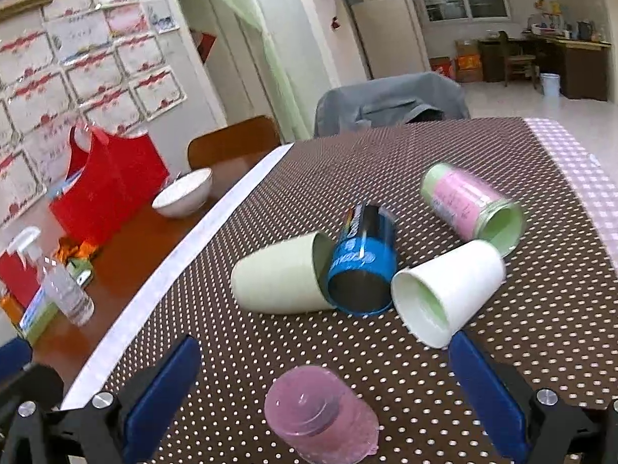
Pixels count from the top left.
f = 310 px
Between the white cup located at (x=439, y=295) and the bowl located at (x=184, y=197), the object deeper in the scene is the bowl.
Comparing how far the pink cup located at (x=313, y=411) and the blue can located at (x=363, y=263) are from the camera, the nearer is the pink cup.
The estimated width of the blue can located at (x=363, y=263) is 6.0 centimetres.
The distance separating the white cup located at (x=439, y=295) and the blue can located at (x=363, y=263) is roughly 7.9 centimetres.
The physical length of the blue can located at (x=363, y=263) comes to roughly 11.9 centimetres.
